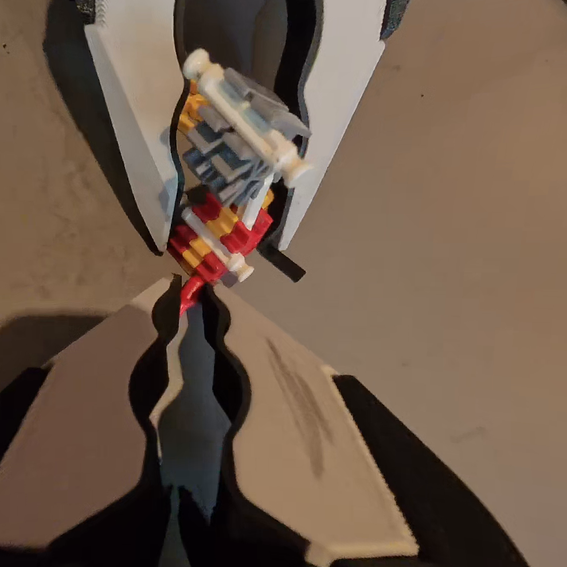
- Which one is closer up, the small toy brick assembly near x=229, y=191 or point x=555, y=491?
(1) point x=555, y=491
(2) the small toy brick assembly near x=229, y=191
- (2)
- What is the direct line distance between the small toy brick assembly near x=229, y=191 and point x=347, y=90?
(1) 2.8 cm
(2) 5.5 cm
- (2)
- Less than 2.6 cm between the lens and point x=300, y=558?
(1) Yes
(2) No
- (2)
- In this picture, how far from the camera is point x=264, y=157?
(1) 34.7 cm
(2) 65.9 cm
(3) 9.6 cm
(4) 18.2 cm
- (3)
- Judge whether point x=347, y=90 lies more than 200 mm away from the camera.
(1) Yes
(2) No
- (2)
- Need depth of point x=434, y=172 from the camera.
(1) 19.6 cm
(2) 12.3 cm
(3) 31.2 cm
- (1)
